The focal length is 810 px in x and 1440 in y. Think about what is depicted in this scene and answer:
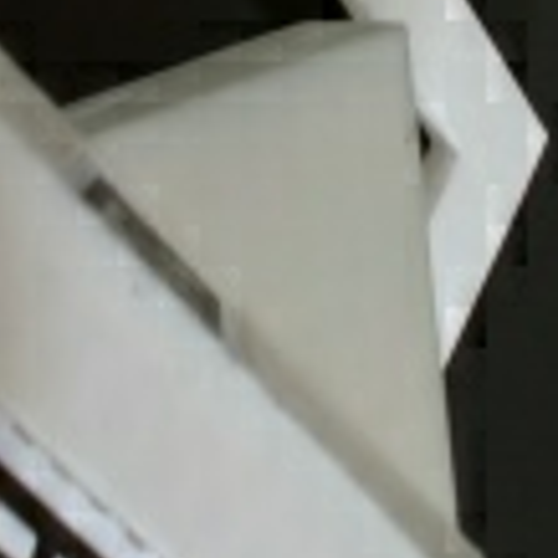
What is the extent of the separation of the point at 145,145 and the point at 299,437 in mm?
39

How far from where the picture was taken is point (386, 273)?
126 mm

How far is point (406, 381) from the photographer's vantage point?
12.9 cm

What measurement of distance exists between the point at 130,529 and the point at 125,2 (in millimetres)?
170

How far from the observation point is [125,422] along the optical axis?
94 mm

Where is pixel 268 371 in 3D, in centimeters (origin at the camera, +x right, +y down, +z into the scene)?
(-0.1, 0.7, 10.4)

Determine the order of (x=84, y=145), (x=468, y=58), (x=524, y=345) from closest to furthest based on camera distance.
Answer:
(x=84, y=145) < (x=468, y=58) < (x=524, y=345)

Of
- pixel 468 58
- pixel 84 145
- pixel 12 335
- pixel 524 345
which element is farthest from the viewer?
pixel 524 345

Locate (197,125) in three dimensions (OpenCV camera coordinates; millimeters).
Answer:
(-12, -13, 121)

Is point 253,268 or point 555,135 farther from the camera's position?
point 555,135

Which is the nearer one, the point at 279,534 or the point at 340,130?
the point at 279,534

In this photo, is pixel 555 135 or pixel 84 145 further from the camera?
pixel 555 135

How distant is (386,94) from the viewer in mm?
124

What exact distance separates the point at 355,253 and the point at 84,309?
0.156 feet

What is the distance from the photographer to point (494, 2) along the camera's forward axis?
261 mm

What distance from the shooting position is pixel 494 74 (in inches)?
9.28

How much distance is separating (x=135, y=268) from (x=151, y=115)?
31mm

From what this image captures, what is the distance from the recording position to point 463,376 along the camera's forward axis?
0.892 feet

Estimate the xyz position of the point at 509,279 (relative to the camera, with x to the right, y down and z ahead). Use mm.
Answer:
(78, 0, 270)

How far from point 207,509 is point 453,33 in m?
0.16

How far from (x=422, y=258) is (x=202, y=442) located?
0.05 meters

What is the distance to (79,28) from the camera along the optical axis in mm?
250

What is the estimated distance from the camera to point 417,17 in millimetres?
231
